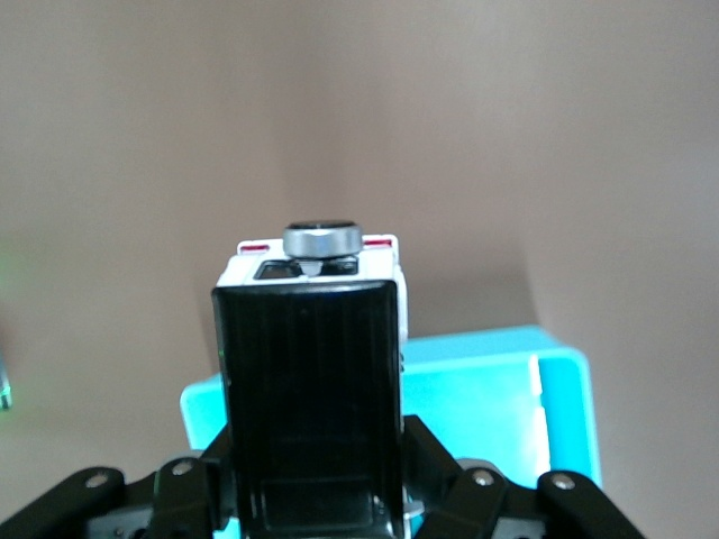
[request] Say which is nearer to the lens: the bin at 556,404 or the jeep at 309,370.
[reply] The jeep
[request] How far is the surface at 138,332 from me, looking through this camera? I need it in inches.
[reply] Approx. 18.9 inches
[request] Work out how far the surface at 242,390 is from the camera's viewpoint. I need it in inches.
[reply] Approx. 4.3 inches
